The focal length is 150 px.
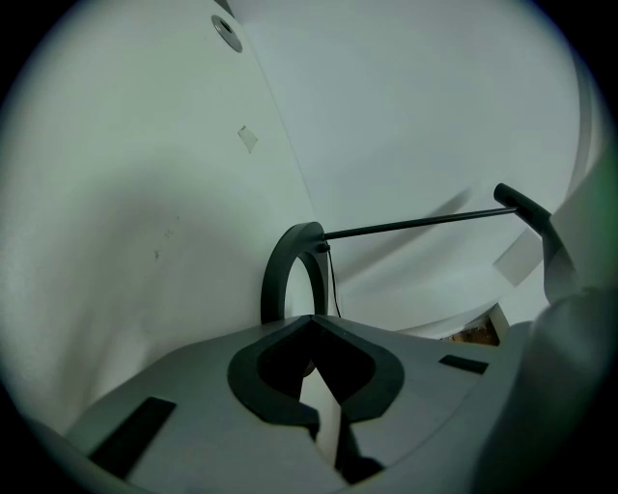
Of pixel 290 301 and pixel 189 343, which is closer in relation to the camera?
pixel 189 343

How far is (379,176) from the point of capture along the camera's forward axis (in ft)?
0.794

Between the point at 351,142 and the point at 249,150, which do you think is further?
the point at 351,142

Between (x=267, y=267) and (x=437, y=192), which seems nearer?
(x=267, y=267)

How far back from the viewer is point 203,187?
6.5cm

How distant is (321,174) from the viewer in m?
0.253

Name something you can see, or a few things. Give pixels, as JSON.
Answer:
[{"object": "base ring", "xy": [275, 281]}]

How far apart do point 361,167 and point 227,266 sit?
26.5 centimetres

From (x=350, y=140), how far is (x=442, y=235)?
1.096 feet

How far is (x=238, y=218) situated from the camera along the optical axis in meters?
0.089

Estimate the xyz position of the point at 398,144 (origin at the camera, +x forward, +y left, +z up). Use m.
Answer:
(0.200, -0.159, 0.178)

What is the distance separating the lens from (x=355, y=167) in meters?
0.238

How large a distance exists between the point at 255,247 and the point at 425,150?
0.323 metres

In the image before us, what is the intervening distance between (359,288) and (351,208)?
28.8 cm

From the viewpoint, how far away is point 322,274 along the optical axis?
0.192 metres

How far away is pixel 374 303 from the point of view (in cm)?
44.3

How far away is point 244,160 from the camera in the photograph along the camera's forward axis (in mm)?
100

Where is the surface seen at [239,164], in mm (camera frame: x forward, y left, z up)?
(95, 50, 60)
